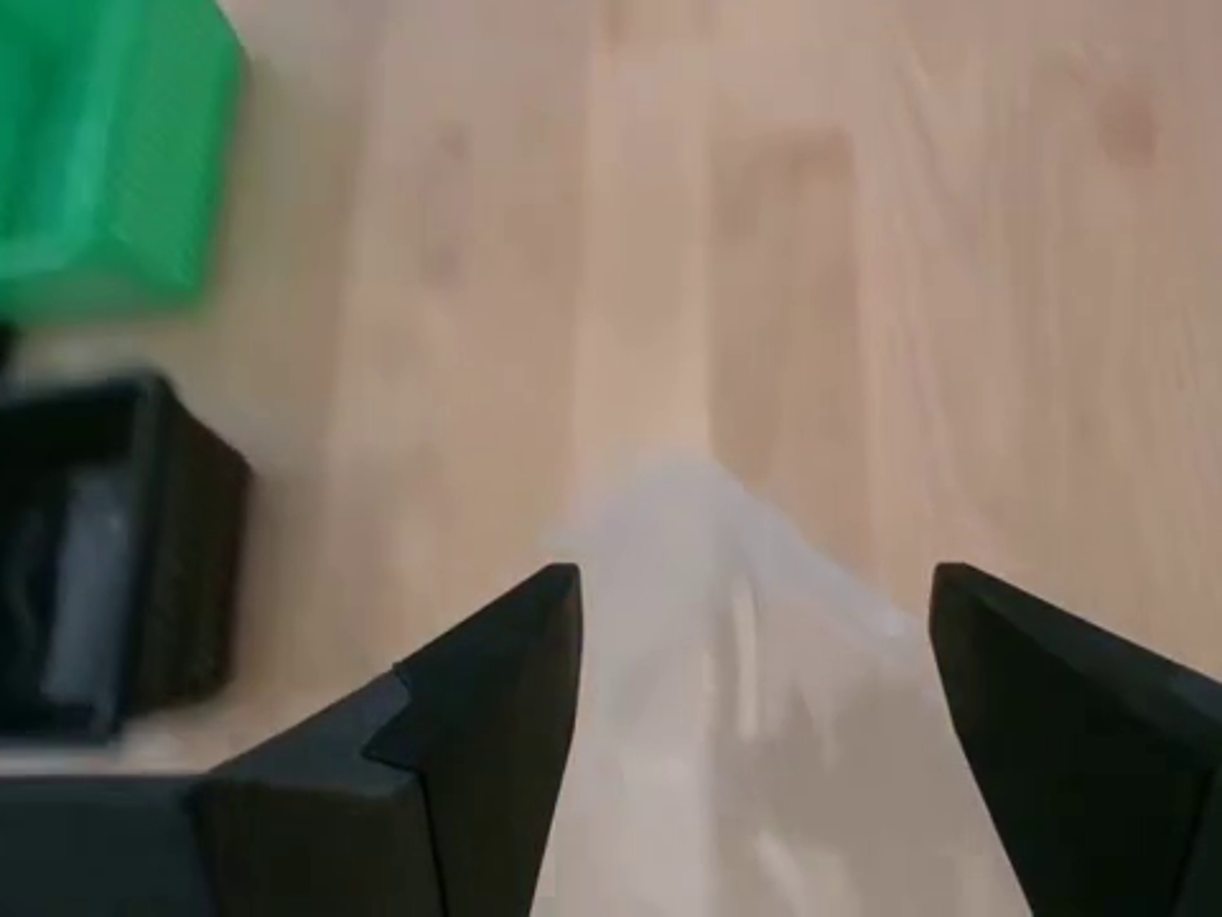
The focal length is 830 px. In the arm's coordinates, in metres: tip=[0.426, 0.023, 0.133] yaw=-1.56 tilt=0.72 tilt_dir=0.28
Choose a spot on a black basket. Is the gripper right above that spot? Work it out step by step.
Black basket: at (52, 495)
Spot straight below the gripper: (826, 686)
Gap right in the picture: about -0.279 m
Gap up in the picture: about 0.071 m
Picture right, in the arm's axes = (cos(yaw), sin(yaw)) = (cos(-1.56), sin(-1.56)) = (0.011, -1.000)
Picture up, in the arm's axes = (-sin(yaw), cos(yaw)) = (1.000, 0.011)
Move = gap right * picture right + gap up * picture up = -0.279 * (0.011, -1.000) + 0.071 * (1.000, 0.011) = (0.068, 0.280) m
New position = tip + move = (0.426, 0.023) + (0.068, 0.280) = (0.494, 0.303) m
Length of the move = sqrt(0.068^2 + 0.280^2) = 0.288 m
Lined up (within 0.02 m)? 0.288 >= 0.02, so no
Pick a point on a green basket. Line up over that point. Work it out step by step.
Green basket: at (47, 149)
Spot straight below the gripper: (826, 686)
Gap right in the picture: about -0.317 m
Gap up in the picture: about 0.225 m
Picture right, in the arm's axes = (cos(yaw), sin(yaw)) = (cos(-1.56), sin(-1.56)) = (0.011, -1.000)
Picture up, in the arm's axes = (-sin(yaw), cos(yaw)) = (1.000, 0.011)
Move = gap right * picture right + gap up * picture up = -0.317 * (0.011, -1.000) + 0.225 * (1.000, 0.011) = (0.222, 0.319) m
New position = tip + move = (0.426, 0.023) + (0.222, 0.319) = (0.648, 0.342) m
Length of the move = sqrt(0.222^2 + 0.319^2) = 0.389 m
Lined up before the move (within 0.02 m)? 0.389 >= 0.02, so no
